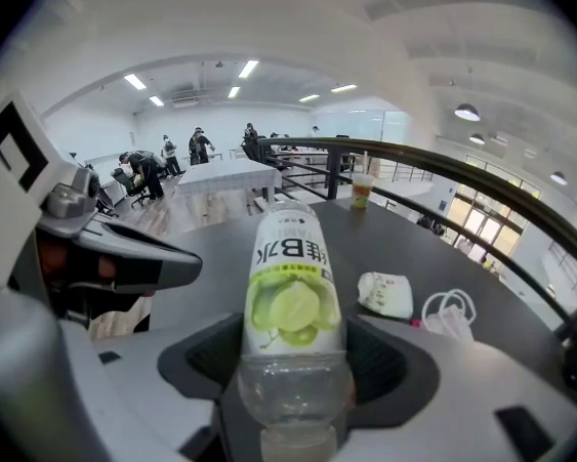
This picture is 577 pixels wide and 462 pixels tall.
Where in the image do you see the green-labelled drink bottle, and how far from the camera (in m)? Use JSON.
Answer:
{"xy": [292, 312], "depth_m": 0.070}

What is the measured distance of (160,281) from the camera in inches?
3.83

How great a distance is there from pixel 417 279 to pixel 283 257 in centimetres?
35.7

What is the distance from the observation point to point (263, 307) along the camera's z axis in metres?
0.075

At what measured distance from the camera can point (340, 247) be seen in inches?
14.81

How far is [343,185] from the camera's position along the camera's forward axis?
3524 millimetres

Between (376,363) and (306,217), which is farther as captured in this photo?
(306,217)

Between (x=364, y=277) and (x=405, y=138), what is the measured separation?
236.99 inches

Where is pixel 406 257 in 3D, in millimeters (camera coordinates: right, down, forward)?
(306, 66, 339)

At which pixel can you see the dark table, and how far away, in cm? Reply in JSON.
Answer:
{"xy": [203, 251], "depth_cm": 36.5}

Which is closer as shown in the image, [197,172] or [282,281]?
[282,281]

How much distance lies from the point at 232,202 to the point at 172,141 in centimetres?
515.0

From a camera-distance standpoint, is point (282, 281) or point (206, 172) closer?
point (282, 281)

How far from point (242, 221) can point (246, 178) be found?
0.887 meters

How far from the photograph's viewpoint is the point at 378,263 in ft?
1.062

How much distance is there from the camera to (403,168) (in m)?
4.338

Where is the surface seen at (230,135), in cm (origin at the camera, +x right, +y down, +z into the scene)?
(-246.0, -401.5, 584.4)

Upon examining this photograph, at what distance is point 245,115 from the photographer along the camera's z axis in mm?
5682

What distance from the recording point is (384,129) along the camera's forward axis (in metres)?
4.327
